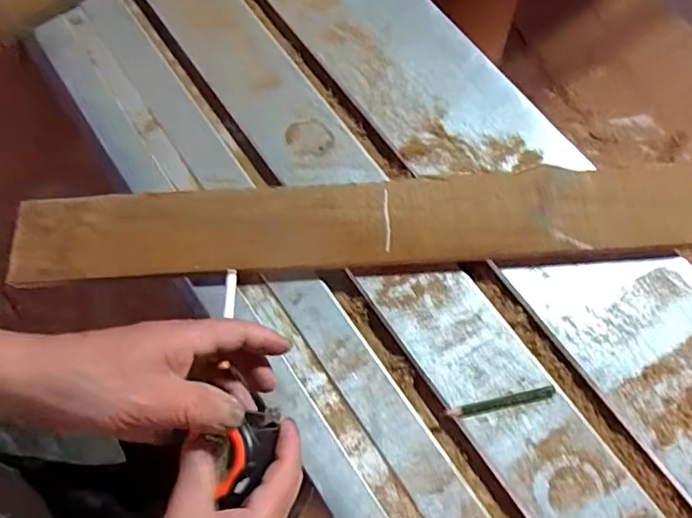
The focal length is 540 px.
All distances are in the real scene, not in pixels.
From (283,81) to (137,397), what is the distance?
1.239 feet

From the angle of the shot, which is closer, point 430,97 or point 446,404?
point 446,404

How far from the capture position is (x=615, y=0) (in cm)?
152.7

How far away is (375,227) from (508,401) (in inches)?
7.38

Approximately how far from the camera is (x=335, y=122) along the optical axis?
0.55 meters

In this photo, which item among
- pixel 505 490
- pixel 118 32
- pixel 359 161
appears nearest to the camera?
pixel 505 490

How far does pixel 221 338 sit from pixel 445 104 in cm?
33.3

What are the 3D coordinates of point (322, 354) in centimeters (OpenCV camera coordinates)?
(-2.0, 8.3, 47.1)

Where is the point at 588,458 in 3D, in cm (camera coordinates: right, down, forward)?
(19.3, 15.9, 42.0)

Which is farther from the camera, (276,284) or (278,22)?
(278,22)

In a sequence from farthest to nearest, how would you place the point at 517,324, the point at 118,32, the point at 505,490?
the point at 118,32
the point at 517,324
the point at 505,490

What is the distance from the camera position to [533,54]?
1522 millimetres

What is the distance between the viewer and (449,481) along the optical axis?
424 millimetres

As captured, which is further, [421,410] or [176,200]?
[176,200]

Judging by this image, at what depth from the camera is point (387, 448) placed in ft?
1.44

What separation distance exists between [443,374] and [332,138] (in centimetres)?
25.3

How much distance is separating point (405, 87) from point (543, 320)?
0.27 m

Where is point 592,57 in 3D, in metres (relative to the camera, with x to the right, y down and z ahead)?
(0.713, -0.583, 1.522)

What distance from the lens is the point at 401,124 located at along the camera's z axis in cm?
54.1

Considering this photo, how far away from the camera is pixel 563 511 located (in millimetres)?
408

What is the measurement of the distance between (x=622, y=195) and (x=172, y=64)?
48.0cm

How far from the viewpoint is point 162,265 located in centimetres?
49.1

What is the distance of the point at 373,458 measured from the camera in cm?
43.7
